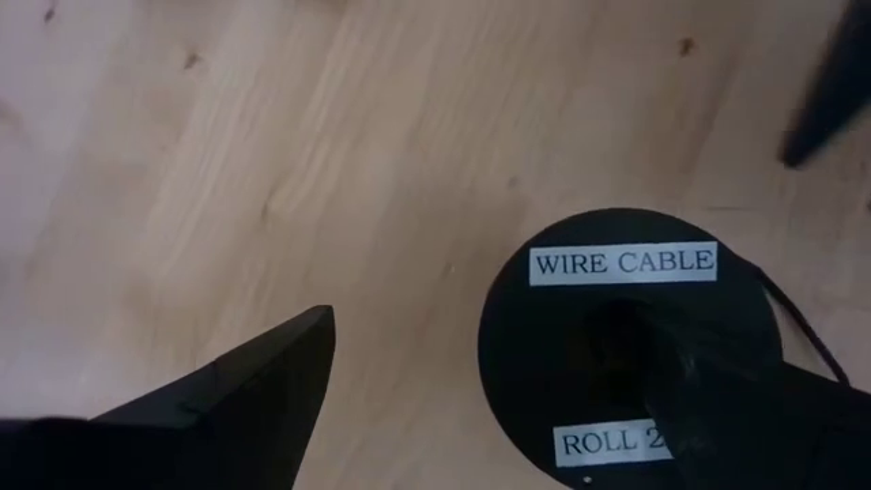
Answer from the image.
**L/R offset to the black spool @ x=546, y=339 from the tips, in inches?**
0.6 inches to the right, roughly.

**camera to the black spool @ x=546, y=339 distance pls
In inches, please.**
Approximately 4.2 inches.

